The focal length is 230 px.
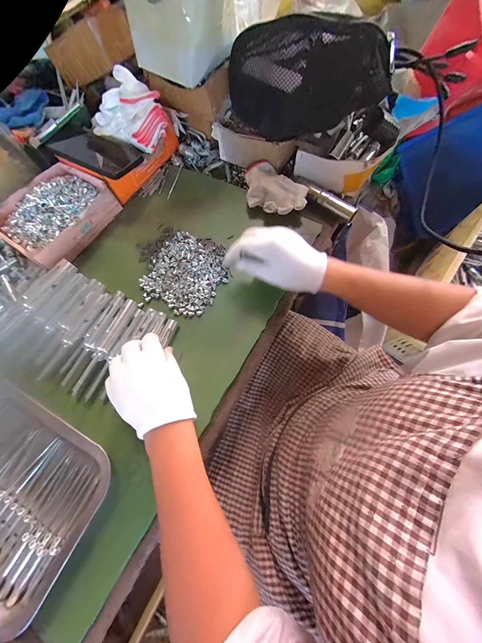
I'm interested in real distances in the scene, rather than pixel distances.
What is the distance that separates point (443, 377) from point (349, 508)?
0.154 metres

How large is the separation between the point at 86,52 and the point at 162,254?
0.384 meters

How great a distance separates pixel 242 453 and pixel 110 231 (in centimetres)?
49.2

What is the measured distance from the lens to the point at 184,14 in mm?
320

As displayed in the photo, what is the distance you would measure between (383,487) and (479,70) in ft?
2.949

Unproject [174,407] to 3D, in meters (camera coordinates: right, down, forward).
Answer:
(-0.076, 0.099, 0.269)

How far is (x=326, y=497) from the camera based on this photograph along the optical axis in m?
0.225

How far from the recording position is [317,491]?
0.250 meters

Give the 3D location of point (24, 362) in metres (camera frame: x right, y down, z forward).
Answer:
(-0.294, 0.056, 0.316)

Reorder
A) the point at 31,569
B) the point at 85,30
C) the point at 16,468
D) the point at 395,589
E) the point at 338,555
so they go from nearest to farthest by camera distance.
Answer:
the point at 395,589 < the point at 338,555 < the point at 31,569 < the point at 16,468 < the point at 85,30

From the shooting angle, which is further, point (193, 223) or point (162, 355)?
point (193, 223)

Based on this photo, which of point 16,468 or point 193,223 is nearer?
point 16,468

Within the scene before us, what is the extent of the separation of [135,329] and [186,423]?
16.8 centimetres

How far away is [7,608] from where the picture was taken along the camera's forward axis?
24.6 cm

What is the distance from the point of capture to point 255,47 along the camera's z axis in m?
0.366

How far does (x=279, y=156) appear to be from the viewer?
40.8 centimetres

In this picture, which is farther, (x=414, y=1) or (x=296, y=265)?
(x=414, y=1)

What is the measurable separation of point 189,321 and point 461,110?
1049 mm

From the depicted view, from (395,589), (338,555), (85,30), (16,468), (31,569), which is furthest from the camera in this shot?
(85,30)

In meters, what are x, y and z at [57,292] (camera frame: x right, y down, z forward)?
(-0.270, -0.042, 0.343)

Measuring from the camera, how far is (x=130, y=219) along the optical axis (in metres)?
0.448

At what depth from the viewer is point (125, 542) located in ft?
0.924

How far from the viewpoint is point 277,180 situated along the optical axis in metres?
0.392
